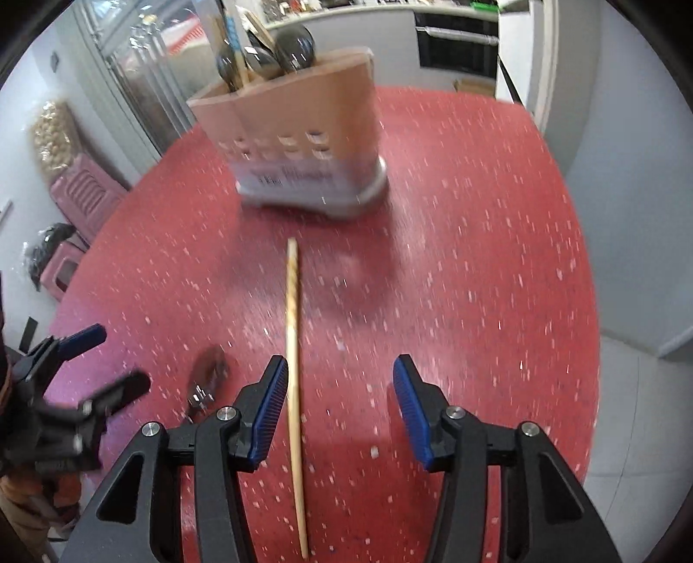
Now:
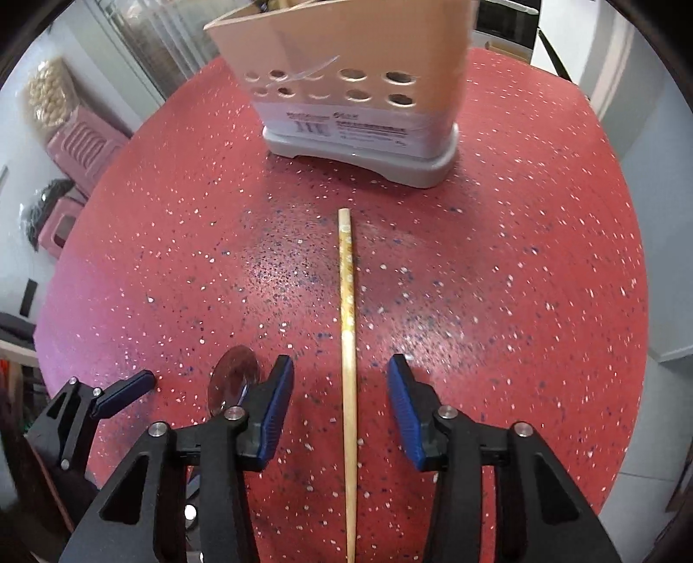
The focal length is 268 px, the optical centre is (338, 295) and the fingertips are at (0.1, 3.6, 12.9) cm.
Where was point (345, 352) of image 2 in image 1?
[289, 345]
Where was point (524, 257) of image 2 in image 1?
[444, 260]
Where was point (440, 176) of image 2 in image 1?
[369, 207]
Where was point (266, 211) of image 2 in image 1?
[239, 247]
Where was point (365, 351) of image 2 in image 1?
[307, 346]
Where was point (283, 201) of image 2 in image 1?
[252, 239]
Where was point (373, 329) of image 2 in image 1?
[313, 328]
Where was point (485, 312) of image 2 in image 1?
[407, 308]
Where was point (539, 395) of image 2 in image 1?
[469, 374]
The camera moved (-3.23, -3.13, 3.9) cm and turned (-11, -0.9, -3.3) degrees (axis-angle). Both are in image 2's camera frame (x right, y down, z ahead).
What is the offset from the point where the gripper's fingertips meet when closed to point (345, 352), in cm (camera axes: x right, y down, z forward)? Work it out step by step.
Same point in image 1: (289, 345)
Lens distortion: small
Corrected for the turn = (289, 345) rotated by (11, 0.9, 3.3) degrees = (293, 290)
Disparity in y = 290 - 352 = -62 px
Pixels from centre = 290 - 295 = -5 px
Depth = (focal length * move down - pixels from centre * move ahead) / disparity = (268 * (-3.13) - (-5) * 3.9) / (-62) = (-838.84 - (-19.5)) / (-62) = -819.34 / (-62) = 13.2 cm
Right of the camera = (x - centre x) * depth / focal length = (345 - 338) * 13.2 / 268 = 0.3 cm
Down from the camera = (y - centre y) * depth / focal length = (352 - 295) * 13.2 / 268 = 2.8 cm
From the fingertips = (right, down, depth) - fingertips = (0.3, 2.8, 13.2) - (0.1, 3.6, 12.9) = (0.2, -0.8, 0.3) cm
Would the fingertips close on that exact spot? yes
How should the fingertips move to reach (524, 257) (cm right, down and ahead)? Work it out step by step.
Same point in image 1: (444, 260)
Lens distortion: too large to triangulate
Depth ≈ 13.4 cm
Right of the camera ≈ 11.4 cm
Down from the camera ≈ -2.3 cm
From the fingertips = (right, down, depth) - fingertips = (11.4, -2.3, 13.4) - (0.1, 3.6, 12.9) = (11.3, -5.9, 0.5) cm
Would the fingertips close on that exact spot? no
